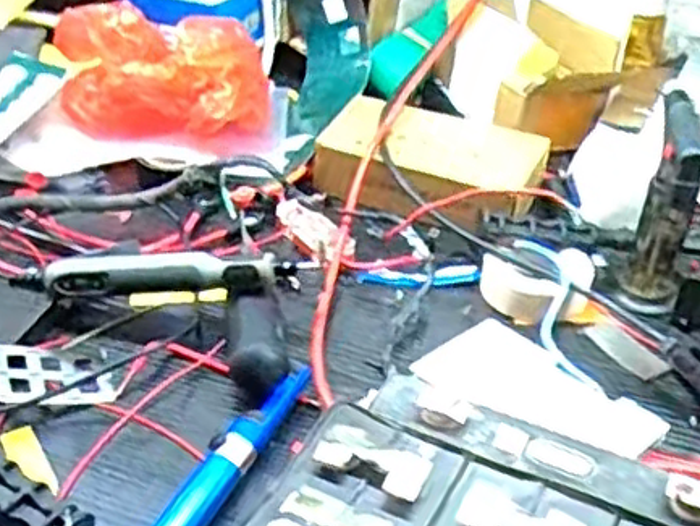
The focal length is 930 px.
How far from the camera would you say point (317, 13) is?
2.649 ft

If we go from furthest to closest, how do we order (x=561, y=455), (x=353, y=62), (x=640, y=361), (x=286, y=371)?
(x=353, y=62), (x=640, y=361), (x=286, y=371), (x=561, y=455)

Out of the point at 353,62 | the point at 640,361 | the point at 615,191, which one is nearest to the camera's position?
the point at 640,361

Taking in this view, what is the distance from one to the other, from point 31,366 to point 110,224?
0.532ft

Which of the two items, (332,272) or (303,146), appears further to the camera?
(303,146)

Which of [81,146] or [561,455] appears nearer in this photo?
[561,455]

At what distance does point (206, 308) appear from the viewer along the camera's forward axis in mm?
585

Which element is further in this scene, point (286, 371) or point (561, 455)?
point (286, 371)

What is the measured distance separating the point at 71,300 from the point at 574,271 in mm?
311

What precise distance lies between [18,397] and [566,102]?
448mm

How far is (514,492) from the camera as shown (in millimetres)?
334

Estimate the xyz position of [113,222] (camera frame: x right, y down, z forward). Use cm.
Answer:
(-16.4, -2.8, 64.6)

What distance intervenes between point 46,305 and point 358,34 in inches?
14.42

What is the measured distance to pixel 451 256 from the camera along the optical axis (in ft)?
2.04

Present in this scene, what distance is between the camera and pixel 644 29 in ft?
2.44

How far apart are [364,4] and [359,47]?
0.112 feet

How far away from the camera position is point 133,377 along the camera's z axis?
511 millimetres

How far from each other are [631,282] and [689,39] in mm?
280

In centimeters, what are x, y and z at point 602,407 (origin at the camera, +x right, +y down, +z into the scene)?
(13.3, 7.6, 49.6)

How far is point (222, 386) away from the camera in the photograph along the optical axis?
0.53 m

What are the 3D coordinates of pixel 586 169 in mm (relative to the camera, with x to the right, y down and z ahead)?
(167, -66, 677)

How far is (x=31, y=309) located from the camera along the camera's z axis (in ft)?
1.75

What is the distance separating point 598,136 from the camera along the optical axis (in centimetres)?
68.2
